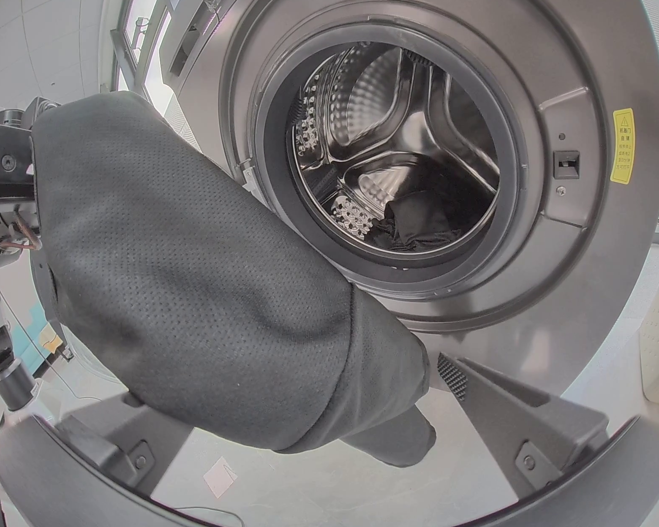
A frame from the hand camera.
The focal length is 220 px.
So how far away from us is the spot at pixel (210, 148) in this picture in centimeters?
32.8cm.

For this image, determine the depth of the spot at pixel (214, 83). Use centimeters.
22.2cm.

What's the z-distance of the spot at pixel (442, 333) from the camera in centimeters?
29.6cm.

dist the spot at pixel (410, 120) to the spot at pixel (210, 148) in centimeters?
38.9cm.

Tell me the distance from the camera to the spot at pixel (183, 91). Use centimeters.
26.4cm.

